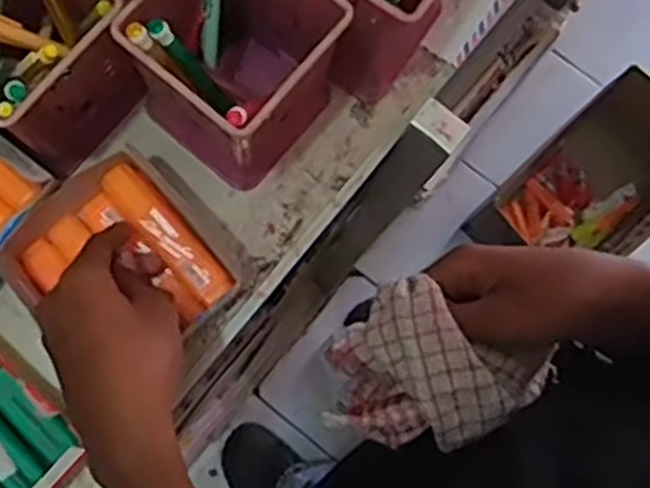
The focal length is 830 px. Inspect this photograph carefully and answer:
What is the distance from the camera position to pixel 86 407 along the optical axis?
0.420 m

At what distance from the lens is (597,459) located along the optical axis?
397mm

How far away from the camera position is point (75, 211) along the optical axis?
0.546 meters

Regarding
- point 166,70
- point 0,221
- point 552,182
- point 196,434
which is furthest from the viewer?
point 552,182

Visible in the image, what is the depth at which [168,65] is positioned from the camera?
44.6 centimetres

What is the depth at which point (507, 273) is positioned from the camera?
48.6 cm

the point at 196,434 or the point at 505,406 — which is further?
the point at 196,434

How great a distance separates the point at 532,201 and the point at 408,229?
0.771ft

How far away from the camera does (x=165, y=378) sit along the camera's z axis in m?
0.425

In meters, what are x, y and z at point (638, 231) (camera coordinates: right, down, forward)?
(0.508, -0.023, 1.394)

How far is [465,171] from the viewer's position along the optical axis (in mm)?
1588

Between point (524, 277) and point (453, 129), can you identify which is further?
point (453, 129)

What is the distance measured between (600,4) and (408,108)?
1.205 meters

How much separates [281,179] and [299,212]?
0.026 meters

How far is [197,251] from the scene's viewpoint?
528 mm

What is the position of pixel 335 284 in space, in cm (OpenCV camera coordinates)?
(1.6, 6.9, 144.1)

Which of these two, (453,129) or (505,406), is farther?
(453,129)

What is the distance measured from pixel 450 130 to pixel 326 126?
0.284 ft

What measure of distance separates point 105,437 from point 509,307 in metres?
0.230

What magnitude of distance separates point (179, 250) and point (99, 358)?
0.122 metres

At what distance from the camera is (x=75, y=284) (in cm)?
44.6

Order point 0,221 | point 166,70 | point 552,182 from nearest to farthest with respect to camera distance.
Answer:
point 166,70
point 0,221
point 552,182

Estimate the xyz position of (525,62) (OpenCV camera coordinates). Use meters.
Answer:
(0.359, -0.329, 1.508)
